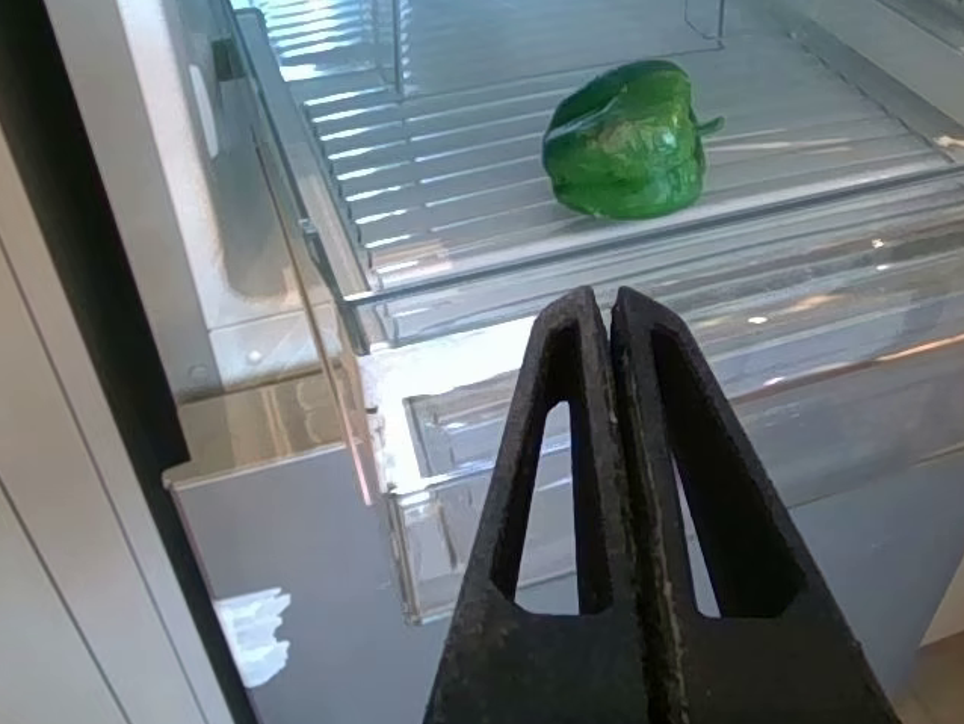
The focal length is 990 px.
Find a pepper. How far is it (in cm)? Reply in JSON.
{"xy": [624, 130], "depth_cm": 50.5}
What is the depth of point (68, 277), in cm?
50.5
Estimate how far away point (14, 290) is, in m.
0.496
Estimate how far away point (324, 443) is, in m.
0.514
